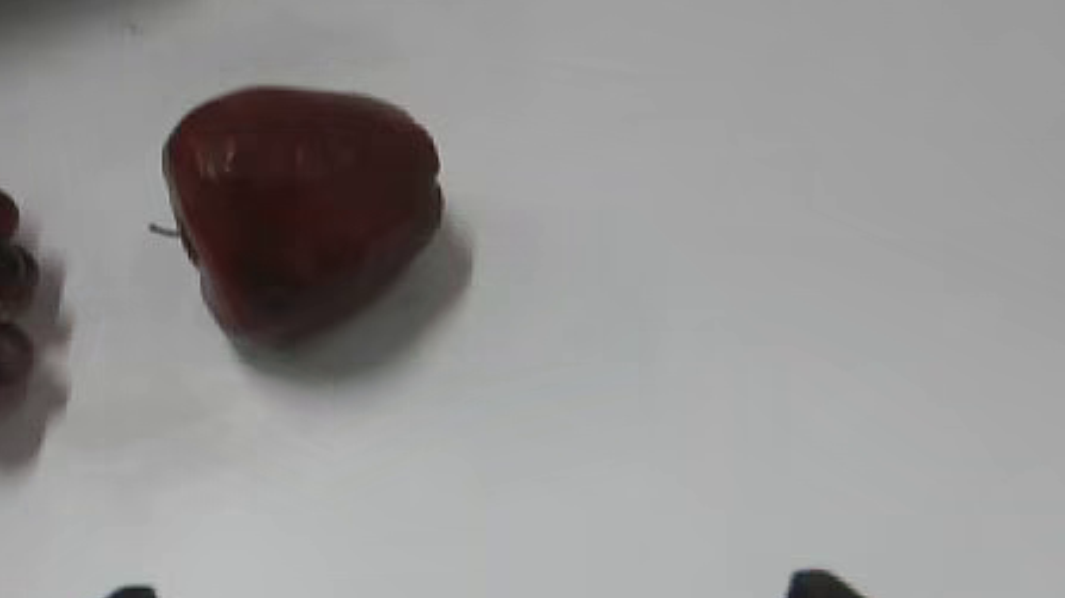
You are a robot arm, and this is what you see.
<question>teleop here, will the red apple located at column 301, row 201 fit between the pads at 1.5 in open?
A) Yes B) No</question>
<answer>B)</answer>
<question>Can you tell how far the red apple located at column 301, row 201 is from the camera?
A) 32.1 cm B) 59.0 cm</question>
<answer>A)</answer>
